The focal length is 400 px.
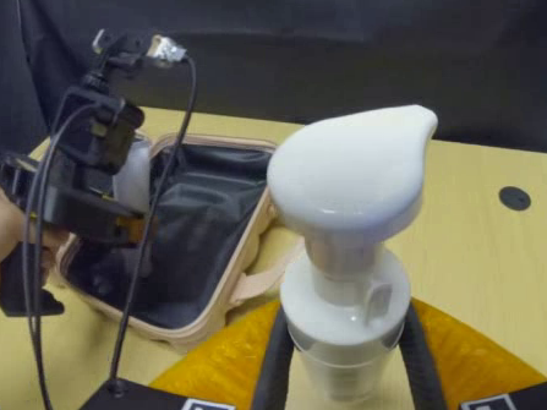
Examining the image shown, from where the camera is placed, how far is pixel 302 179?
0.084 m

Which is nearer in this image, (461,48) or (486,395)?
(486,395)

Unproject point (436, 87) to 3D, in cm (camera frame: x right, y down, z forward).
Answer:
(27.6, -22.9, 62.3)

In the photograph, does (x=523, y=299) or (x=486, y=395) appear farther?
(x=523, y=299)

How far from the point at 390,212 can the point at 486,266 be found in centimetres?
45.5

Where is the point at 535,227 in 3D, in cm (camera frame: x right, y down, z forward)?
(37.2, 4.3, 49.0)

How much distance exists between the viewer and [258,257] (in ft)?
1.668

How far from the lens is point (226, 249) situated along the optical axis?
503 millimetres

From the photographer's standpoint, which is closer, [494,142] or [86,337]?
[86,337]

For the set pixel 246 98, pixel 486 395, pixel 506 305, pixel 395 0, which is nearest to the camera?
pixel 486 395

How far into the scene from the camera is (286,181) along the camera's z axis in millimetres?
85

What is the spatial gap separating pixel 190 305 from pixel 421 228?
32.0 centimetres

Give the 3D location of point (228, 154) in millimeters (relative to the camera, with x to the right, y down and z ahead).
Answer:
(-71, -89, 624)

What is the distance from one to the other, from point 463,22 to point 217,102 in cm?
49.0

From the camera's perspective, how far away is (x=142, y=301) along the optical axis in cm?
45.5

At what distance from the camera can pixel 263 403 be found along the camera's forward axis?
3.45 inches

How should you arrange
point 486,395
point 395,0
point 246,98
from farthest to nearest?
point 246,98
point 395,0
point 486,395

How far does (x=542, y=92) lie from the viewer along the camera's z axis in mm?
569

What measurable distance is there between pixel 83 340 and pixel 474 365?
47.2 cm

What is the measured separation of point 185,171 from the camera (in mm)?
642

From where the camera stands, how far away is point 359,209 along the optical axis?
0.078 meters

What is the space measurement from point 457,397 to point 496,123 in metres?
0.701

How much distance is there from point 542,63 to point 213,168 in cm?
59.1
